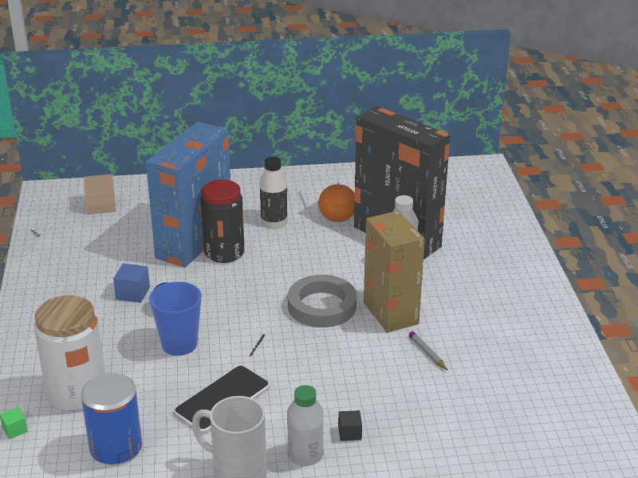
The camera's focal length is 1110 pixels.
The jar at (222, 221) sits 190 cm from the camera.
The z-distance from the camera to the phone at (219, 390) is 166 cm.
The depth at pixel (125, 429) is 151 cm.
Looking through the camera, the box at (393, 271) is about 173 cm away.
From where the picture was taken, the marker at (427, 350) is about 174 cm away.
In this image, the depth of pixel (596, 178) is roughly 342 cm.
In this photo, of pixel (195, 290) and pixel (358, 234), the one closer to the camera is pixel (195, 290).
